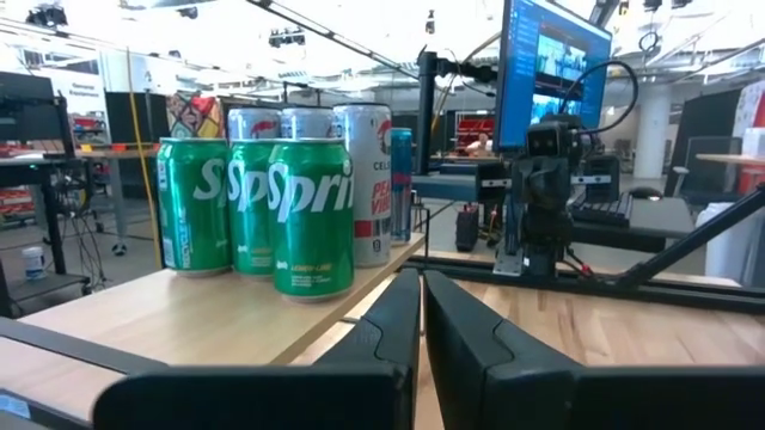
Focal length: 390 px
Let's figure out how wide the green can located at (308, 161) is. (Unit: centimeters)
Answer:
Looks like 6.2 cm.
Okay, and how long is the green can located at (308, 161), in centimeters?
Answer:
It's about 11.7 cm long.
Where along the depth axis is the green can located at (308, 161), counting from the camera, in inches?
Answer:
Around 10.6 in.
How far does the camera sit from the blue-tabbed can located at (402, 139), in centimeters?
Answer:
About 42.8 cm from the camera.
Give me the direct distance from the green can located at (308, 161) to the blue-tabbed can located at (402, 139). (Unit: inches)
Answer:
approx 7.1 in
